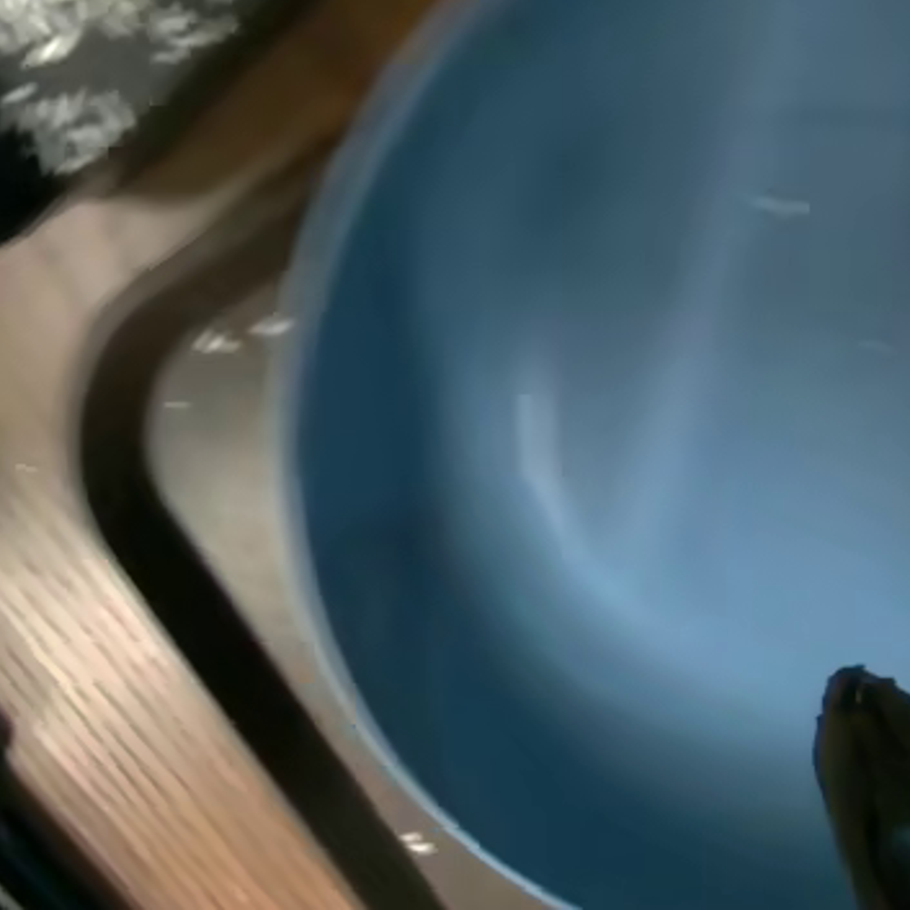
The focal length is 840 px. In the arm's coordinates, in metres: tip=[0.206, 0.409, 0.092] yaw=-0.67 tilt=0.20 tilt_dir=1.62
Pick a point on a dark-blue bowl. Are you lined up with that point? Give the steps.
Dark-blue bowl: pixel (754, 385)
Spot straight below the gripper: (445, 491)
Offset right in the image: about 0.062 m
Offset up in the image: about 0.025 m
Image right, in the arm's axes = (cos(yaw), sin(yaw)) = (cos(-0.67), sin(-0.67)) = (0.784, -0.621)
Image up, in the arm's axes = (-sin(yaw), cos(yaw)) = (0.621, 0.784)
Move = offset right * image right + offset up * image up = 0.062 * (0.784, -0.621) + 0.025 * (0.621, 0.784) = (0.064, -0.019) m
Goal = tip + move = (0.206, 0.409) + (0.064, -0.019) = (0.270, 0.390) m
Distance to move = sqrt(0.064^2 + (-0.019)^2) = 0.067 m
Lined up (within 0.02 m)? 0.067 >= 0.02, so no
